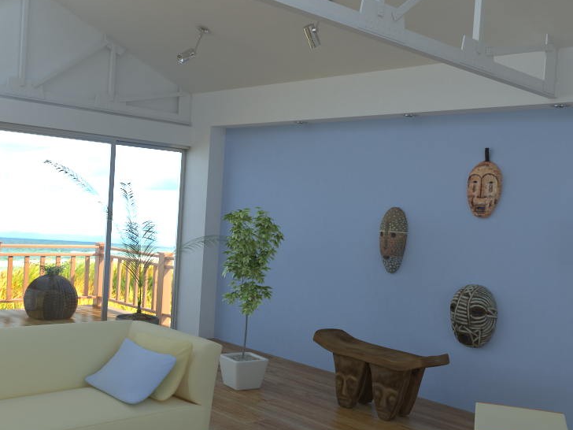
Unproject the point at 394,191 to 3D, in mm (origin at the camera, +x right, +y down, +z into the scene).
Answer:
(881, -188, 5702)

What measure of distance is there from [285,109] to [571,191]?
2.68m

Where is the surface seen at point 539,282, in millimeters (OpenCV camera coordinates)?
(1734, 462, 4796)

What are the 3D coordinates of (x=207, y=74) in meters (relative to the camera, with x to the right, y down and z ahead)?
(-0.77, -1.36, 6.78)

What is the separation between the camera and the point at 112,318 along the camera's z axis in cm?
694

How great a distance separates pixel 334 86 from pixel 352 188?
2.89 ft

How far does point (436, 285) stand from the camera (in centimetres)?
538

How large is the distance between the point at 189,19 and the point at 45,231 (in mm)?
2320

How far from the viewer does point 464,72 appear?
16.6 feet

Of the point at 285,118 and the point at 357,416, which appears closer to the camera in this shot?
the point at 357,416

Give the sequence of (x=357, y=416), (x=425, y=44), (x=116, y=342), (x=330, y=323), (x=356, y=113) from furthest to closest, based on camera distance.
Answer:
(x=330, y=323) → (x=356, y=113) → (x=357, y=416) → (x=116, y=342) → (x=425, y=44)

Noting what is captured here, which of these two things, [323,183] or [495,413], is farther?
[323,183]

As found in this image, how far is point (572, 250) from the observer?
4643 mm

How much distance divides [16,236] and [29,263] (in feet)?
0.90

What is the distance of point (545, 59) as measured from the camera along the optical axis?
14.6 ft

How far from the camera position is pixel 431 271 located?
5.42m

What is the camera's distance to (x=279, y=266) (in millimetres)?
6641

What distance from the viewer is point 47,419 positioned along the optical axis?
323cm

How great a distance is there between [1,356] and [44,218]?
9.44 ft

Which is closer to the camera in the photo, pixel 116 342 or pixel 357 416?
pixel 116 342

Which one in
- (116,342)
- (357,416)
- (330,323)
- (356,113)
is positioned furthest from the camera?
(330,323)

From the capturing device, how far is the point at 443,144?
539 centimetres

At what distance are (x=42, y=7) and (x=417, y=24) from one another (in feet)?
11.3
